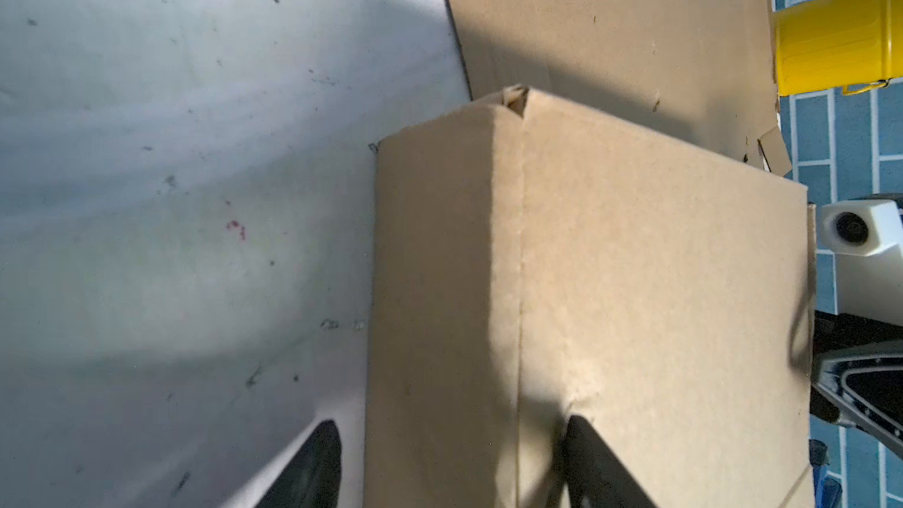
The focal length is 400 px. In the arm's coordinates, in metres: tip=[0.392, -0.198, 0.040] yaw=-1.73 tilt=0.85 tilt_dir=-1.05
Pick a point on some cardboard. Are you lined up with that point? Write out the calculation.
Cardboard: at (594, 280)
Going straight down, the gripper lands at: (443, 436)
Error right in the image: about 0.029 m
Error up in the image: about 0.033 m
Image right, in the arm's axes = (cos(yaw), sin(yaw)) = (cos(-1.73), sin(-1.73)) = (-0.159, -0.987)
Image up, in the arm's axes = (-sin(yaw), cos(yaw)) = (0.987, -0.159)
Move = error right * image right + error up * image up = 0.029 * (-0.159, -0.987) + 0.033 * (0.987, -0.159) = (0.028, -0.034) m
Goal = tip + move = (0.392, -0.198) + (0.028, -0.034) = (0.420, -0.232) m
Distance to move = sqrt(0.028^2 + (-0.034)^2) = 0.044 m
Lined up (within 0.02 m)? 0.044 >= 0.02, so no
